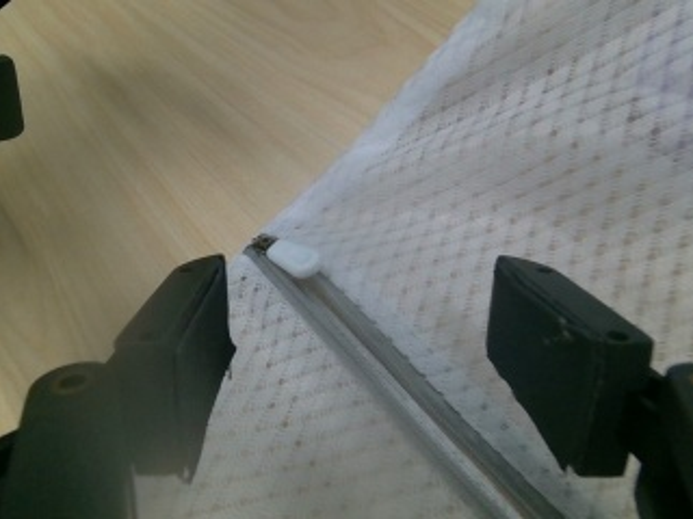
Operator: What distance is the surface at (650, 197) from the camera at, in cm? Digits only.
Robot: 13.6
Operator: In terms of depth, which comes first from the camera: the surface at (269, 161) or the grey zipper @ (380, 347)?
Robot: grey zipper @ (380, 347)
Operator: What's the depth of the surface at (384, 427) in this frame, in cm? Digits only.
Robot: 13.5
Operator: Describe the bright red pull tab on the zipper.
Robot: The tab is white, not red.
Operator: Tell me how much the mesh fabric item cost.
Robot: Can't tell from the photo.
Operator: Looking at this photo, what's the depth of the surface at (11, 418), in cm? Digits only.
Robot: 16.5
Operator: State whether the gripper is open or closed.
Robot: It is open.
